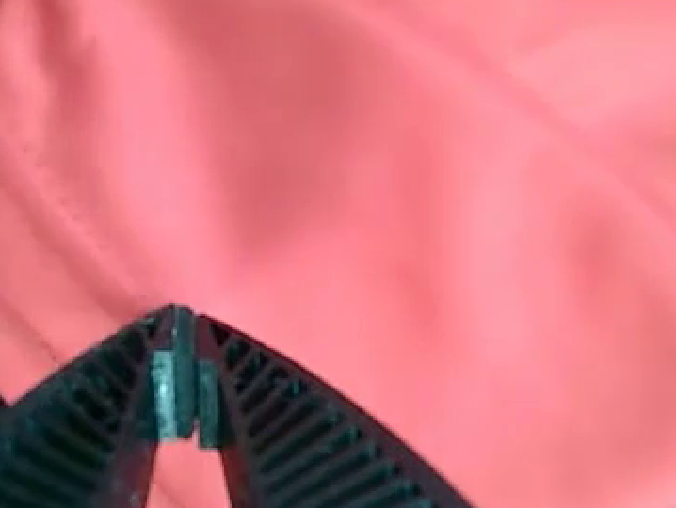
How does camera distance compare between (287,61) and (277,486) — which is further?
(287,61)

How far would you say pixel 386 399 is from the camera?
14.9 cm

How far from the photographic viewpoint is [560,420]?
0.15 meters

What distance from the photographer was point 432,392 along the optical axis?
0.15 meters

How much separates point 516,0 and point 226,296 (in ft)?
0.22

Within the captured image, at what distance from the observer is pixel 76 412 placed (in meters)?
0.10

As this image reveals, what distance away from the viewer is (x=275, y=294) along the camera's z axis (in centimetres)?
14.2

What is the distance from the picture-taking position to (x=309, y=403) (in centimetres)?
10.9

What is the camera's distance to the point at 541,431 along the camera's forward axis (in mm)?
152

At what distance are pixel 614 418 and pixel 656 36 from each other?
2.51 inches

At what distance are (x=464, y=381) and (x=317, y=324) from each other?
2.7cm

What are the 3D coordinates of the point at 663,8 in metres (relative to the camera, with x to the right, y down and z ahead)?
(0.051, -0.039, 0.136)

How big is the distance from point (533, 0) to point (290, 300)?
6.2cm

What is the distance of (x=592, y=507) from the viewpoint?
153mm

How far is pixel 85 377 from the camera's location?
4.35 inches

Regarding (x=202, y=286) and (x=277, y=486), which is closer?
(x=277, y=486)

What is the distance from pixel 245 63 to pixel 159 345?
0.154 feet

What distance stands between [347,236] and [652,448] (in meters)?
0.06

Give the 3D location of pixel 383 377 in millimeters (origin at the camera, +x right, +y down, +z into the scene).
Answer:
(8, 21, 148)

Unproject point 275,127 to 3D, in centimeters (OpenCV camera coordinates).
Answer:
(-1.0, -2.1, 13.7)
